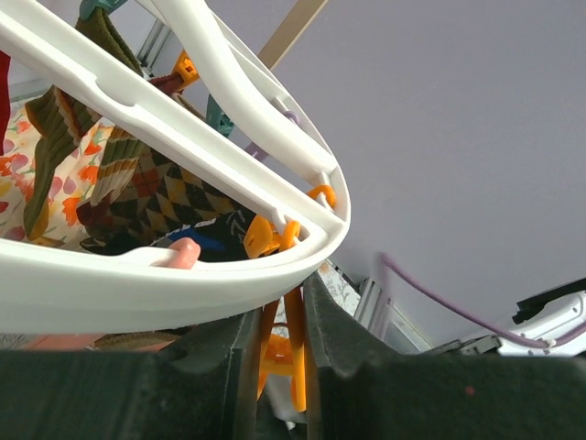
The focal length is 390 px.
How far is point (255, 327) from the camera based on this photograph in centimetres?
9.7

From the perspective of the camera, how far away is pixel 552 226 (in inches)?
29.21

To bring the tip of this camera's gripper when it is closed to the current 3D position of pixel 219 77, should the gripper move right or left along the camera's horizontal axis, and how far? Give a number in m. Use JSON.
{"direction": "left", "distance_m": 0.029}

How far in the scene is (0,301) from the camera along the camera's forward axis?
64 millimetres

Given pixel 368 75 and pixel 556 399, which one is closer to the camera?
pixel 556 399

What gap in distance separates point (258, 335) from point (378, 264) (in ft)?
2.834

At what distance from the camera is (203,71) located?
6.89 inches

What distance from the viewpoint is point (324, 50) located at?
733mm

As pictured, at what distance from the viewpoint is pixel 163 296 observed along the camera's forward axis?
0.260ft

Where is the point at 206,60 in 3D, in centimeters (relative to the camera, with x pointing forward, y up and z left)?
(17.2, 7.0, 3.8)

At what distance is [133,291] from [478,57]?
28.31 inches

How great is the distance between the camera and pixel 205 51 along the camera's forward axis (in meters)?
0.171

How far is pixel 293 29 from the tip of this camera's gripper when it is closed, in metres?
0.388

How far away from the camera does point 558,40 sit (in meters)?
0.596

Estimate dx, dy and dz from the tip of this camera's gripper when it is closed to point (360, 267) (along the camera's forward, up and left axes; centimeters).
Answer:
(80.9, -9.5, -16.7)

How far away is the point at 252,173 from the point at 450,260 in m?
0.816

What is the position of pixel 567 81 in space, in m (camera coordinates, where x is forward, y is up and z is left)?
(0.618, 0.218, -0.431)

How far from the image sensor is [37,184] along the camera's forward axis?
46.1 centimetres

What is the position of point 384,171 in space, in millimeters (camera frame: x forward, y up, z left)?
(809, 98, -186)

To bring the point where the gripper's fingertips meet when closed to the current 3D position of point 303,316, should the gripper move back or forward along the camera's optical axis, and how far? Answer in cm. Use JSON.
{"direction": "back", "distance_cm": 3.4}

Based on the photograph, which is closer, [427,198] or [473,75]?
[473,75]

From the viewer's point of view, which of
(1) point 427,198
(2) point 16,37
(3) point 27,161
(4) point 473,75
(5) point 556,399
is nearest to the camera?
(5) point 556,399

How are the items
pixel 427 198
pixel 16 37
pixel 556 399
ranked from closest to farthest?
pixel 556 399 → pixel 16 37 → pixel 427 198

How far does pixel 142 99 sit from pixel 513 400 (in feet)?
0.374

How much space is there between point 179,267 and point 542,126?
0.750 metres

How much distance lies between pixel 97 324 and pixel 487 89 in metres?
0.735

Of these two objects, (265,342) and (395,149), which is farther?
(395,149)
